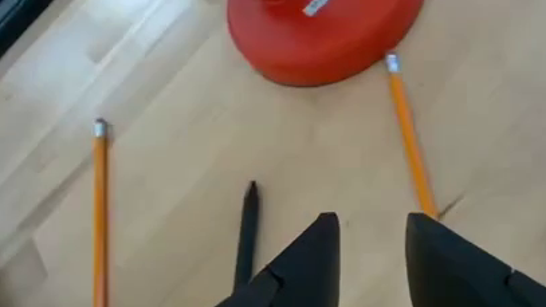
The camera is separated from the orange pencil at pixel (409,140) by 24.5 centimeters.
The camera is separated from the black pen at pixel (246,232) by 27.4 centimeters.
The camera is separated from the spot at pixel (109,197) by 35.0 centimeters.
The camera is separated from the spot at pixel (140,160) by 34.9 centimeters.
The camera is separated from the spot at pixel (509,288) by 6.2 centimeters.
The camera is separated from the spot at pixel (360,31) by 26.7 centimeters.
